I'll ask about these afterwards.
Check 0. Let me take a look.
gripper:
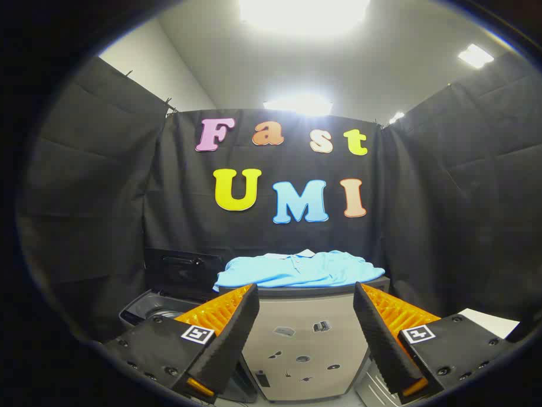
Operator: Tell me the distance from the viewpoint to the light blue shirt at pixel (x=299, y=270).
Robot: The estimated depth of the light blue shirt at pixel (x=299, y=270) from the camera is 41.9 centimetres.
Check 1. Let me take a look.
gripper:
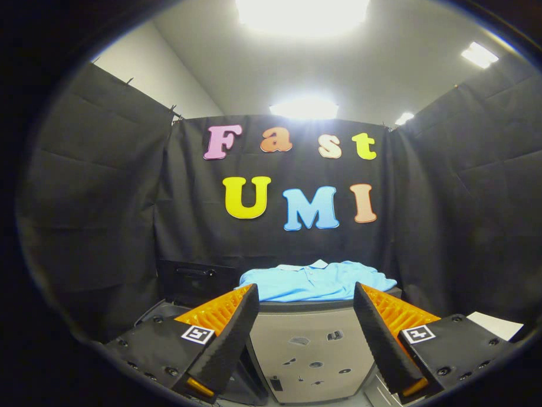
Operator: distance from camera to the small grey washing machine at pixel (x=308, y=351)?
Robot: Seen from the camera, the small grey washing machine at pixel (x=308, y=351) lies at a depth of 29.7 centimetres.
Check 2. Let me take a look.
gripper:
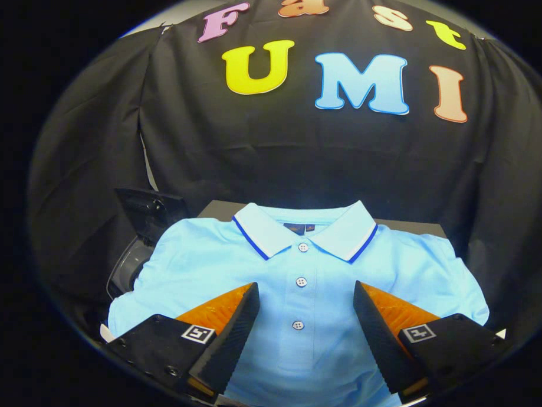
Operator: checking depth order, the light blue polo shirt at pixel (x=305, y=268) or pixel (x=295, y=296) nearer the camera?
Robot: Between the light blue polo shirt at pixel (x=305, y=268) and pixel (x=295, y=296), the one closer to the camera is pixel (x=295, y=296).
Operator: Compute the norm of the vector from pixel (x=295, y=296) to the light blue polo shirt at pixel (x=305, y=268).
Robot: The Euclidean distance from pixel (x=295, y=296) to the light blue polo shirt at pixel (x=305, y=268) measures 3.3 centimetres.
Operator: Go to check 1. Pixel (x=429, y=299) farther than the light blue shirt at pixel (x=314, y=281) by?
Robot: Taking the light blue shirt at pixel (x=314, y=281) as the reference, pixel (x=429, y=299) is farther away by 17.6 centimetres.
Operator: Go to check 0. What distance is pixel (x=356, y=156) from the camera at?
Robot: The distance between the lens and pixel (x=356, y=156) is 124.2 centimetres.
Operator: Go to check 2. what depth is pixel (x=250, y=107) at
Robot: The photo places pixel (x=250, y=107) at a depth of 72.1 centimetres.
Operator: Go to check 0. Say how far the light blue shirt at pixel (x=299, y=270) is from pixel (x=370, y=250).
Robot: The Euclidean distance from the light blue shirt at pixel (x=299, y=270) to pixel (x=370, y=250) measures 87.3 centimetres.
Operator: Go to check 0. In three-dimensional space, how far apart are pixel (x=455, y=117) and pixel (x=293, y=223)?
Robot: From pixel (x=455, y=117) to pixel (x=293, y=223) it is 117.3 centimetres.
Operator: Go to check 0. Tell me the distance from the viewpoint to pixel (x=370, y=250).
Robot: The distance from the camera to pixel (x=370, y=250) is 107.2 centimetres.
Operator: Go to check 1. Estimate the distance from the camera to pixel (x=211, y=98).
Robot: The photo places pixel (x=211, y=98) at a depth of 265.3 centimetres.
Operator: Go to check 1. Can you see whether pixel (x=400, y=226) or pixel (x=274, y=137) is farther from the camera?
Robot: Looking at pixel (x=400, y=226) and pixel (x=274, y=137), the one further back is pixel (x=274, y=137).
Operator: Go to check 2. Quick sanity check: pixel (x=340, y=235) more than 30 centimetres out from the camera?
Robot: No.
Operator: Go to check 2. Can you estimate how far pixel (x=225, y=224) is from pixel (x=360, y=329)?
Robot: The actual distance between pixel (x=360, y=329) and pixel (x=225, y=224) is close to 20.1 centimetres.
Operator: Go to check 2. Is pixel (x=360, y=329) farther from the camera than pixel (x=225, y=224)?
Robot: No.
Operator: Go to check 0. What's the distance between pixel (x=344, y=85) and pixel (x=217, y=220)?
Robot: The Euclidean distance from pixel (x=344, y=85) to pixel (x=217, y=220) measures 300.2 centimetres.
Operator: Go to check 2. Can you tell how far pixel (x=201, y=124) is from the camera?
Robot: The z-distance from the camera to pixel (x=201, y=124) is 79.0 centimetres.
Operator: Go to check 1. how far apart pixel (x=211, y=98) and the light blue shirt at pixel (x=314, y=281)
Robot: Straight-line distance, pixel (x=211, y=98) to the light blue shirt at pixel (x=314, y=281): 332.4 centimetres.
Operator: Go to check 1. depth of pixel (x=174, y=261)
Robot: Pixel (x=174, y=261) is at a depth of 66.4 centimetres.
